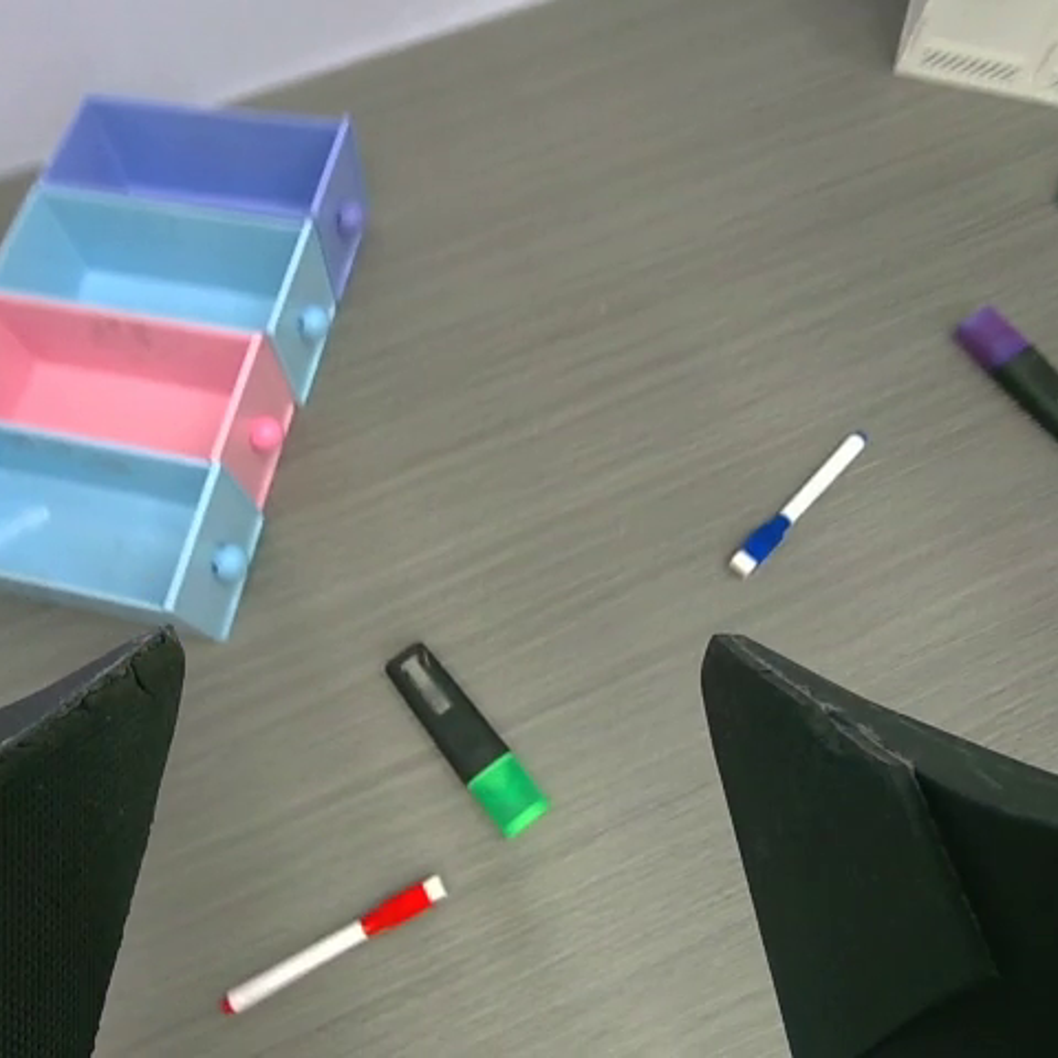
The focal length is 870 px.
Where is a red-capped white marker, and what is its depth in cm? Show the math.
Pixel: (426, 893)
Opposite edges: (224, 1009), (442, 884)
Size in pixels = sqrt((442 - 224)^2 + (1009 - 884)^2) = 251 px
True size: about 11.1 cm
Depth = focal length * true size / size in pixels = 870 * 11.1 / 251 = 38.5 cm
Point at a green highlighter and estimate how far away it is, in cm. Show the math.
Pixel: (470, 743)
Opposite edges: (399, 655), (531, 823)
Size in pixels = sqrt((531 - 399)^2 + (823 - 655)^2) = 214 px
True size: about 10.3 cm
Depth = focal length * true size / size in pixels = 870 * 10.3 / 214 = 41.9 cm
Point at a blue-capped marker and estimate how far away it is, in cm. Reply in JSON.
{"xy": [768, 534], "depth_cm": 45.5}
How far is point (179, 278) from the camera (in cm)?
53.7
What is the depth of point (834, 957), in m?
0.099
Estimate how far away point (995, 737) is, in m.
0.423
